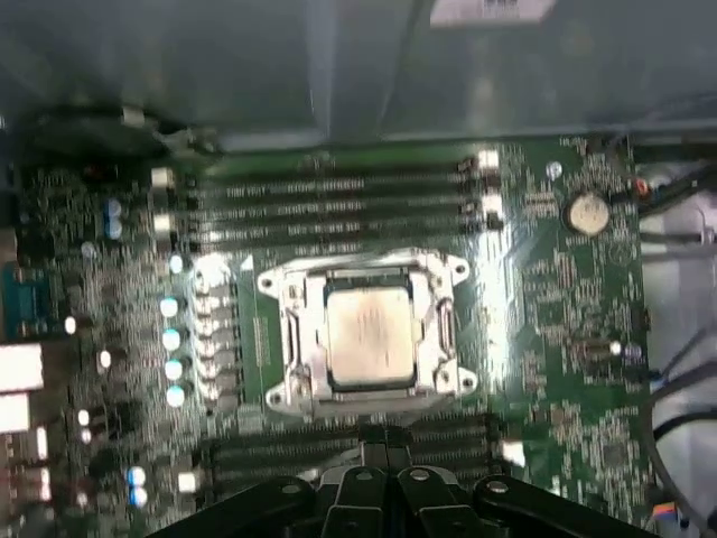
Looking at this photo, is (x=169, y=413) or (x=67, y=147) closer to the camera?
(x=67, y=147)

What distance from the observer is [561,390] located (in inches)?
8.92

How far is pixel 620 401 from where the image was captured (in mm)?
229

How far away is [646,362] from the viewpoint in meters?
0.228

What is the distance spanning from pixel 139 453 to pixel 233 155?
151 millimetres

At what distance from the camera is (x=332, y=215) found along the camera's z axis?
0.713ft

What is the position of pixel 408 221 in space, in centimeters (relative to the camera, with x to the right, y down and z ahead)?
(2.5, -2.7, 21.9)

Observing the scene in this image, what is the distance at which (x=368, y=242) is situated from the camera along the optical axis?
0.716ft

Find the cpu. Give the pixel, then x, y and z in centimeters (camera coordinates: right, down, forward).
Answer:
(370, 334), at (0.6, 2.8, 21.2)

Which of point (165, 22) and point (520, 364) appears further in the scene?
point (520, 364)

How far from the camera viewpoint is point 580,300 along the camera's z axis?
227mm

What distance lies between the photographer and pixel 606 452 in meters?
0.228

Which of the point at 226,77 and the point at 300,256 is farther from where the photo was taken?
the point at 300,256

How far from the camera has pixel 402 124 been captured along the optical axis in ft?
0.652

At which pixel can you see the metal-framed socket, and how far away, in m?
(292, 285), 0.214 m

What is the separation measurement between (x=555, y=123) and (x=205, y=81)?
0.158 meters

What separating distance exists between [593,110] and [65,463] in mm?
291

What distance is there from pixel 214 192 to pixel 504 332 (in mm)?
159

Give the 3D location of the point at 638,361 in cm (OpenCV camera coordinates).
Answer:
(14.6, 4.5, 22.8)
